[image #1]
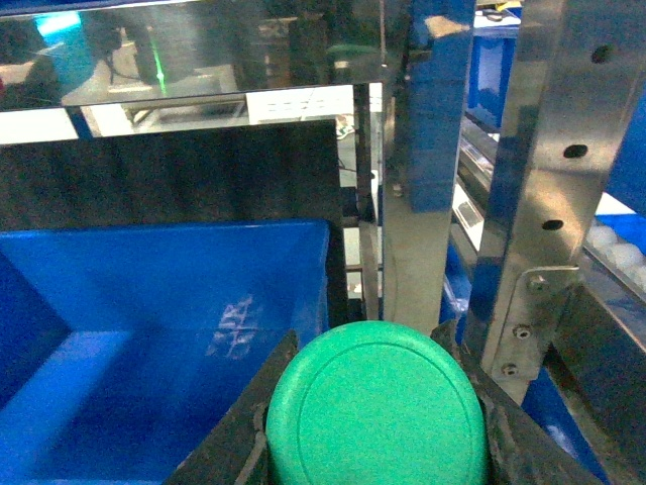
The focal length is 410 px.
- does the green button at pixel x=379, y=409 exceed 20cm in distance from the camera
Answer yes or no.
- no
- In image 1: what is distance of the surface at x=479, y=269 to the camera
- about 32.5cm
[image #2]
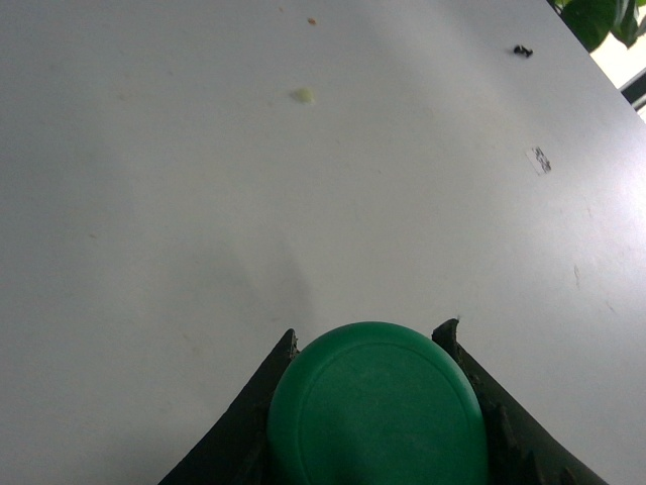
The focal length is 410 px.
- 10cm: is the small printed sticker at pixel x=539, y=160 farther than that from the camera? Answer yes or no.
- yes
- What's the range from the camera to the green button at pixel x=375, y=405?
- about 7.1cm
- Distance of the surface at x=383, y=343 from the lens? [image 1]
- about 7.5cm
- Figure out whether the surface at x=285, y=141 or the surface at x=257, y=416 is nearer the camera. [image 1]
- the surface at x=257, y=416
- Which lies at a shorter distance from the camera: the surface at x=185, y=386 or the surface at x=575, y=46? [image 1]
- the surface at x=575, y=46
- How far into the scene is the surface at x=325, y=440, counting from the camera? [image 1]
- about 6.8cm
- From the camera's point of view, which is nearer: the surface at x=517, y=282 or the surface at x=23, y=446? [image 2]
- the surface at x=23, y=446
